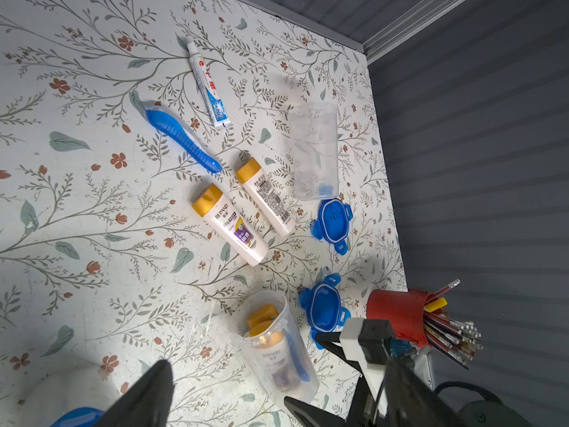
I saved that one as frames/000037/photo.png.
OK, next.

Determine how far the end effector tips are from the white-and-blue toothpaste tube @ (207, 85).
343 mm.
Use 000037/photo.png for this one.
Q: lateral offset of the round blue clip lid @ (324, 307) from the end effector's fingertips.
Right: 89 mm.
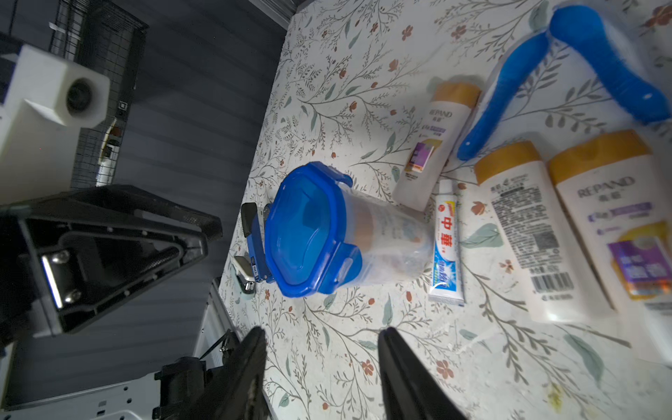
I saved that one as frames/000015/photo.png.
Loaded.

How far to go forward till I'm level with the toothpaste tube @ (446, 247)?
116 mm.
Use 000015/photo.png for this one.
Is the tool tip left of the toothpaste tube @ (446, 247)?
Yep.
